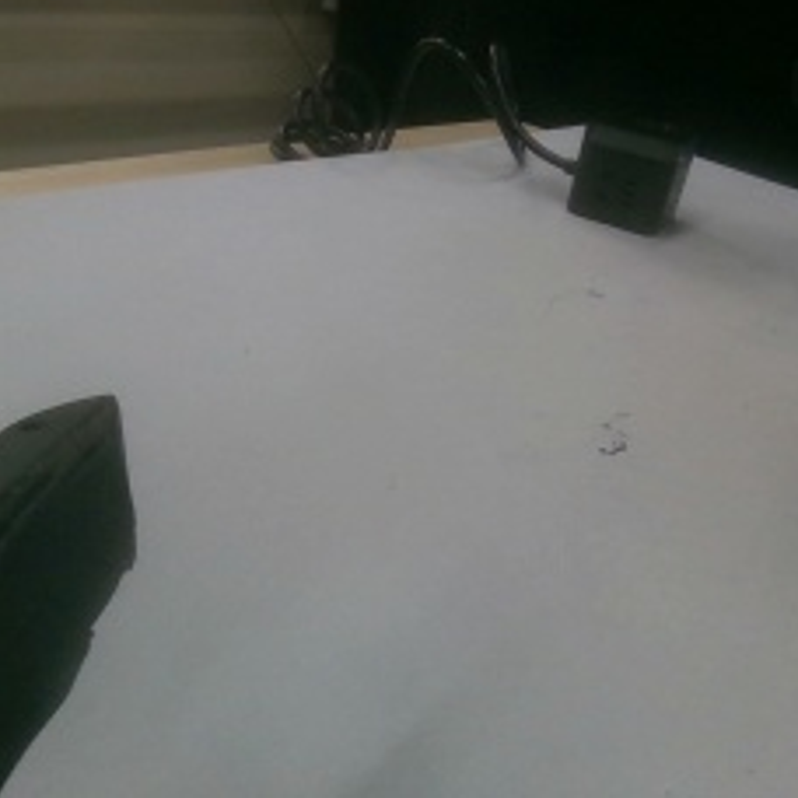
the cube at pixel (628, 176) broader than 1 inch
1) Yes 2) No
1)
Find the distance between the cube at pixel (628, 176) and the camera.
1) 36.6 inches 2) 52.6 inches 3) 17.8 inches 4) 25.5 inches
3)
